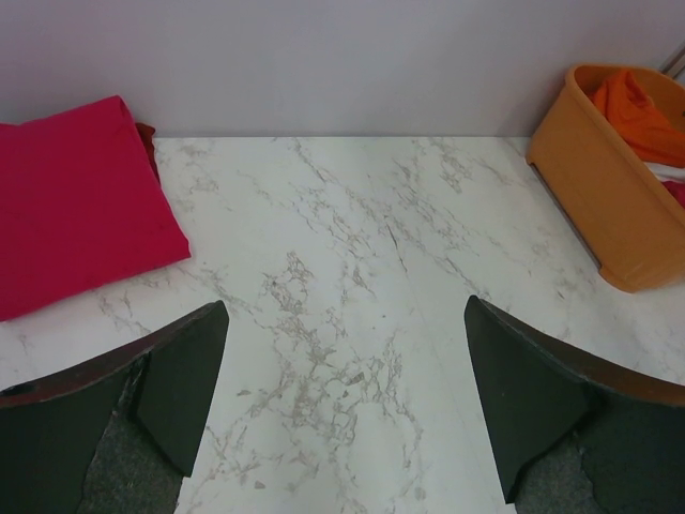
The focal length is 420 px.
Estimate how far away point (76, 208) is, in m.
0.46
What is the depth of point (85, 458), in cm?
7.0
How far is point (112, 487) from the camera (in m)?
0.08
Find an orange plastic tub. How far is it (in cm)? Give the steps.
Position in the image: (626, 216)
Edges: (562, 89), (652, 287)
Size in the image = √((652 − 562)² + (287 − 89)²) = 217 px
True size ≈ 34.1 cm
Distance = focal length × true size / size in the image = 420 × 34.1 / 217 = 66.0 cm
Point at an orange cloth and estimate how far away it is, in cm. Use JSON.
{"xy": [619, 99], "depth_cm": 66.8}
